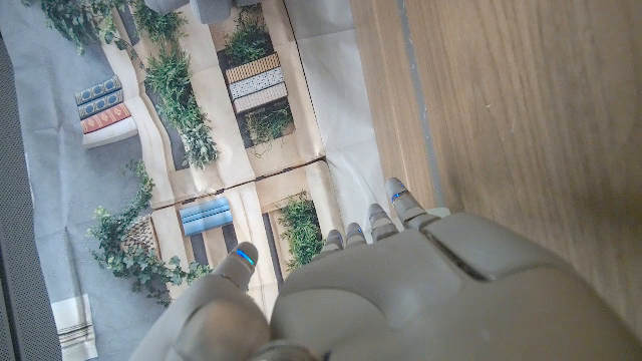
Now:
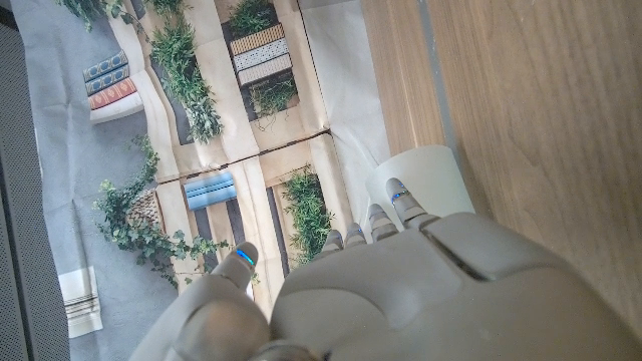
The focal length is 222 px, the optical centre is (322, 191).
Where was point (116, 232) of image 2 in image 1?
[111, 259]
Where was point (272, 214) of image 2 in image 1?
[268, 239]
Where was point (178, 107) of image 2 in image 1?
[173, 133]
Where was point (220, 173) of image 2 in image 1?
[215, 198]
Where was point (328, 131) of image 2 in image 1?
[323, 158]
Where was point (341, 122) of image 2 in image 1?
[336, 150]
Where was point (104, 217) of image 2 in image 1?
[99, 244]
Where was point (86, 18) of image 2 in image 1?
[78, 42]
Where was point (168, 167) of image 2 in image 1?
[163, 193]
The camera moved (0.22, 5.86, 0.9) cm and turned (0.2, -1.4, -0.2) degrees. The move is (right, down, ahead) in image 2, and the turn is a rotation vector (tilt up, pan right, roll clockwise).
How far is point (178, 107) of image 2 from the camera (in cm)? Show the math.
Same point in image 1: (173, 133)
Lens distortion: small, but non-square pixels can throw off triangulation
Estimated depth ~ 54.8 cm
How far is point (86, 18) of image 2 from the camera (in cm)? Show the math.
Same point in image 1: (78, 42)
Lens distortion: small, but non-square pixels can throw off triangulation
Estimated depth ~ 54.5 cm
